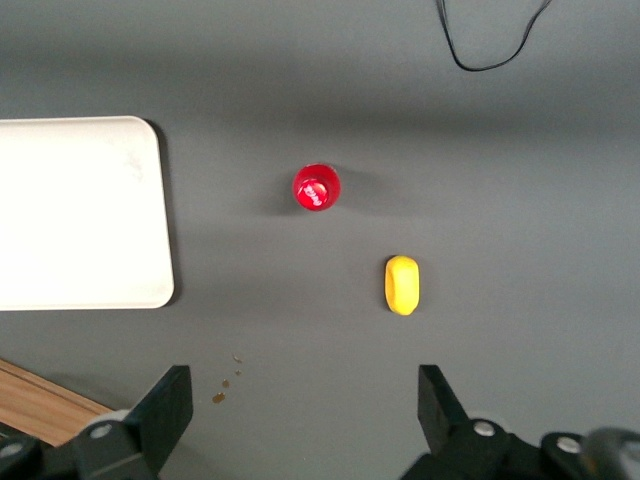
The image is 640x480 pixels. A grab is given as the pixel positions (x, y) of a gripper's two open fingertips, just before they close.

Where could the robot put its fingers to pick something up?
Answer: [[292, 153], [344, 216]]

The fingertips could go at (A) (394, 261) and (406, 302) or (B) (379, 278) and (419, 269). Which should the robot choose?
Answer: B

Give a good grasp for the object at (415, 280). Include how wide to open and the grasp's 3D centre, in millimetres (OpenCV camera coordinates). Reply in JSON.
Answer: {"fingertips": [[377, 282], [422, 281]], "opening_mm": 62, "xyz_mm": [104, 57, 534]}

